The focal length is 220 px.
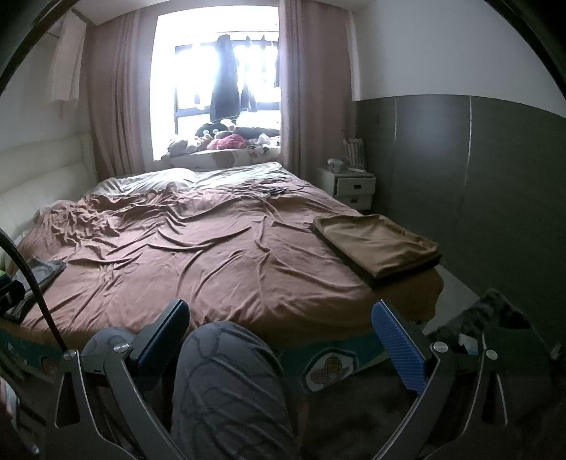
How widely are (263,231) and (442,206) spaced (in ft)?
4.556

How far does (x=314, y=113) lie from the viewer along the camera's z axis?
6.185 feet

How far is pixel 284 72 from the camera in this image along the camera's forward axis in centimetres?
162.3

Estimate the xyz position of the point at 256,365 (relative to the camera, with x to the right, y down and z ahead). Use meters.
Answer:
(-0.030, 0.155, 0.229)

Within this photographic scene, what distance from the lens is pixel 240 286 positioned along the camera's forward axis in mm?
414

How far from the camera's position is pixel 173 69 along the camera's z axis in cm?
168.4

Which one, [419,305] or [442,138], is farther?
[442,138]

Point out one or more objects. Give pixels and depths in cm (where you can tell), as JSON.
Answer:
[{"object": "white nightstand", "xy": [348, 187], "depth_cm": 193.8}, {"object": "brown sheet", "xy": [212, 254], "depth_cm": 52.1}, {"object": "folded tan garment", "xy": [376, 243], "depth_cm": 48.5}, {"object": "grey garment", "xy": [44, 270]}]

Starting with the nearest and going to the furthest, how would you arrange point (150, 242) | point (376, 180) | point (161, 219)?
point (150, 242)
point (161, 219)
point (376, 180)

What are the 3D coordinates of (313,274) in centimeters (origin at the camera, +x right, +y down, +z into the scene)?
(6.4, 8.3, 45.0)

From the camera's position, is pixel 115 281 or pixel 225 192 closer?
pixel 115 281

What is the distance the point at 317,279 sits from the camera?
17.03 inches

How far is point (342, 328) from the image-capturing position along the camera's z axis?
0.372m

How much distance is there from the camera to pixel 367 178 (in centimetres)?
194.5

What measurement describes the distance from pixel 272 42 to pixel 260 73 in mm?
421

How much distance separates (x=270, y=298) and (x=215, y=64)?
2.376 meters

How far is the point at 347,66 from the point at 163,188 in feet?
7.024

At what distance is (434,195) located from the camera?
1342 millimetres
